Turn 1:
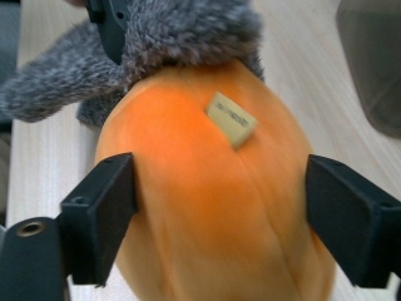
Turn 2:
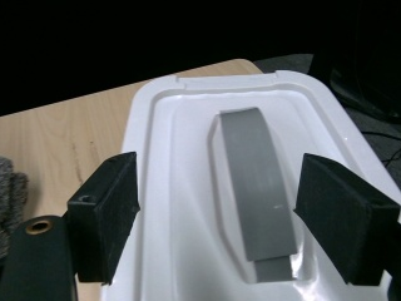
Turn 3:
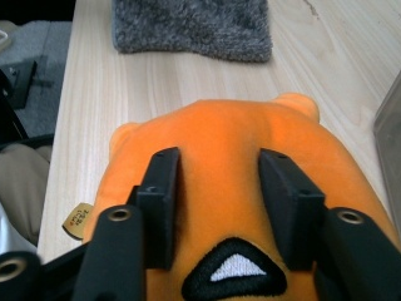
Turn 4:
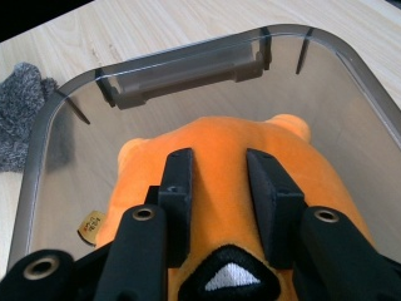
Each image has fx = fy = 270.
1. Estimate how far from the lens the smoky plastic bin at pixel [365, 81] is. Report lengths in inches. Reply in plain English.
It's 5.0 in away.
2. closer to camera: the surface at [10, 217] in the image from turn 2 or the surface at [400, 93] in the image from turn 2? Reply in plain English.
The nearer one is the surface at [10, 217] in the image from turn 2.
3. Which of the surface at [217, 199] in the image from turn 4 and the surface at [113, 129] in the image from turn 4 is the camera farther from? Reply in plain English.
The surface at [113, 129] in the image from turn 4 is farther.
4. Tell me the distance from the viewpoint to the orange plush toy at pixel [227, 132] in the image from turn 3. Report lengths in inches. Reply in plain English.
4.6 in, roughly.
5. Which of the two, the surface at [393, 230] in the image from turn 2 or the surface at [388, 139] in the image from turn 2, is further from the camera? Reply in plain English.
Looks like the surface at [388, 139] in the image from turn 2.
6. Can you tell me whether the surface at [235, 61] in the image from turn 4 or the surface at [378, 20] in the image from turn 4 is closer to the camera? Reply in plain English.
The closer one is the surface at [235, 61] in the image from turn 4.
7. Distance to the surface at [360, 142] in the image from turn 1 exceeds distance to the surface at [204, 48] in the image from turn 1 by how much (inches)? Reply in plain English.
About 5.7 in further away.
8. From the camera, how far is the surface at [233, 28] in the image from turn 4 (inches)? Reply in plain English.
About 13.6 in.
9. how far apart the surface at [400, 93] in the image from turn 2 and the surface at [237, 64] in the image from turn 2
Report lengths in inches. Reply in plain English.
Just about 48.0 in.
